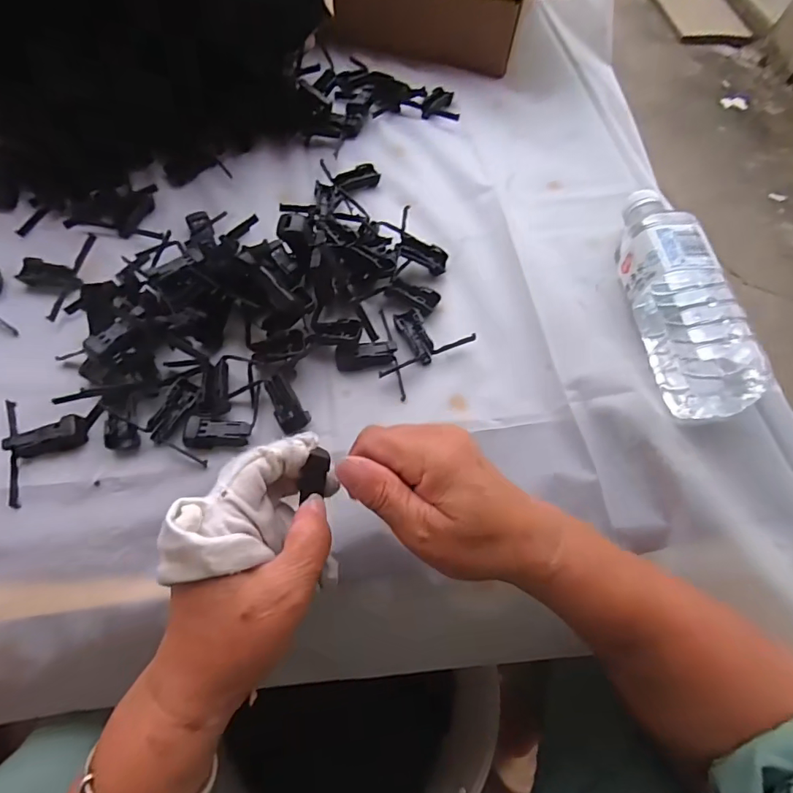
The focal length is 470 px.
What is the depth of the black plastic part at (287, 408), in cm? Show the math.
Opposite edges: (270, 377), (301, 431)
Real size ≈ 4.6 cm
Size in pixels = sqrt((301 - 270)^2 + (431 - 377)^2) = 62 px
Distance from the camera = focal length * real size / size in pixels = 470 * 4.6 / 62 = 34.9 cm
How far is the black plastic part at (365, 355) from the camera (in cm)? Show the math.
Opposite edges: (334, 358), (394, 355)
Real size ≈ 4.8 cm
Size in pixels = sqrt((394 - 334)^2 + (358 - 355)^2) = 60 px
Distance from the camera = focal length * real size / size in pixels = 470 * 4.8 / 60 = 37.6 cm
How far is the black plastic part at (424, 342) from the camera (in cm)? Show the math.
Opposite edges: (379, 376), (475, 334)
Real size ≈ 8.5 cm
Size in pixels = sqrt((475 - 379)^2 + (376 - 334)^2) = 105 px
Distance from the camera = focal length * real size / size in pixels = 470 * 8.5 / 105 = 38.0 cm
